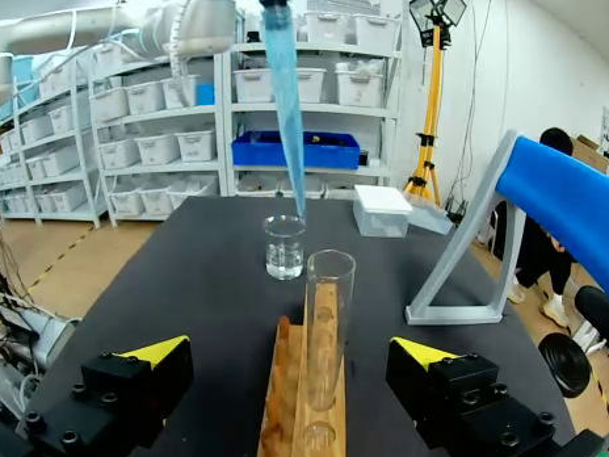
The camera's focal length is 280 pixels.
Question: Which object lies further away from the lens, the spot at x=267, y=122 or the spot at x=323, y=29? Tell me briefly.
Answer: That would be the spot at x=267, y=122.

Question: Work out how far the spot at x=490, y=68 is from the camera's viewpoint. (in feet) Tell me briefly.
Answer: 6.0 ft or so.

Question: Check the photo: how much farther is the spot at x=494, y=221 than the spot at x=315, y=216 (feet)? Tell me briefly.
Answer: That's about 2.2 ft.

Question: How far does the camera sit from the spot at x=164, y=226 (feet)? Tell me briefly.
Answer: That's 1.9 ft.

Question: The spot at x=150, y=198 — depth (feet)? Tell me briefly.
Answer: Roughly 6.3 ft from the viewpoint.

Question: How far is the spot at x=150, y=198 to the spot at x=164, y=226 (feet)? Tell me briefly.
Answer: Close to 5.4 ft.

